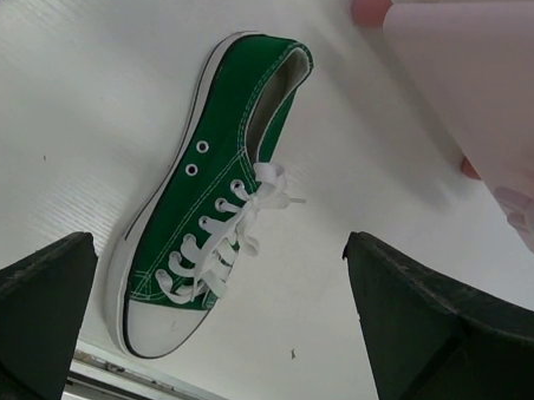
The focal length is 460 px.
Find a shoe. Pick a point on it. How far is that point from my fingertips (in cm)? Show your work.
Where the fingertips would meet: pixel (220, 241), depth ≈ 14.9 cm
Shoe: pixel (170, 263), depth ≈ 31.3 cm
Forward = object depth - fingertip depth = 31.3 - 14.9 = 16.4 cm
Right of the fingertips ≈ -4.0 cm
Down from the fingertips ≈ 3.3 cm
Total distance = √(forward² + right² + down²) = √(16.4² + (-4.0)² + 3.3²) = 17.2 cm
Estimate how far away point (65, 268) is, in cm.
12.5
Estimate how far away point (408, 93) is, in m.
0.433
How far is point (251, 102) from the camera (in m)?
0.291
